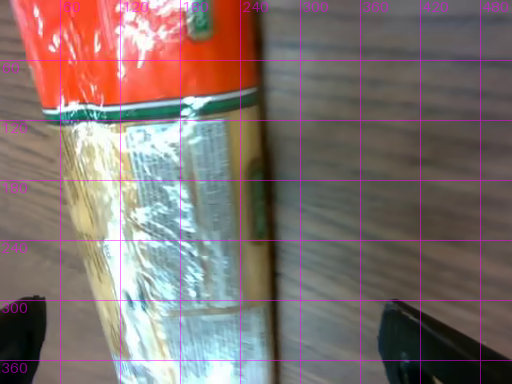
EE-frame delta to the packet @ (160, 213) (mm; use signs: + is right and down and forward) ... [-18, -12, 38]
